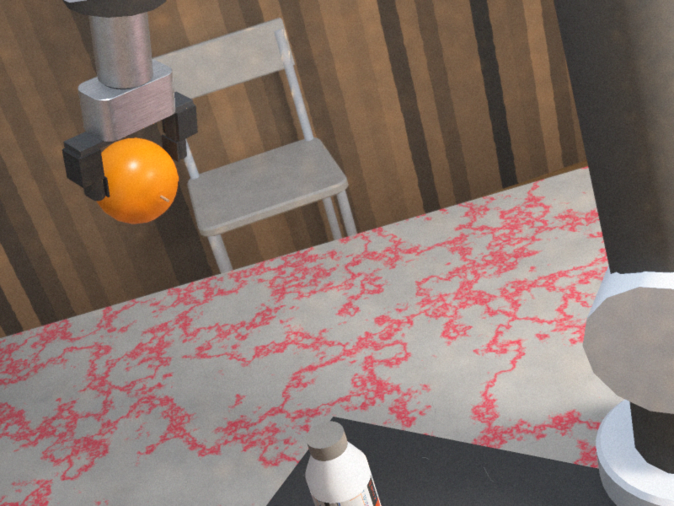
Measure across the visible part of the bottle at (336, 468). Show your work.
Physical size: about 4.8 cm
Endpoints: (306, 478), (365, 459)
Size in the image = sqrt((365 - 306)^2 + (478 - 459)^2) = 62 px
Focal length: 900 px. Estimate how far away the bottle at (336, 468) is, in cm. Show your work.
Depth = focal length * physical size / size in the image = 900 * 4.8 / 62 = 69.7 cm
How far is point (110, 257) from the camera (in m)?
3.000
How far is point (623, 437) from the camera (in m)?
0.721
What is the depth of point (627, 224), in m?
0.582
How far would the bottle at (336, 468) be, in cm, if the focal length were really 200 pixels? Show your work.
Depth = focal length * physical size / size in the image = 200 * 4.8 / 62 = 15.5 cm
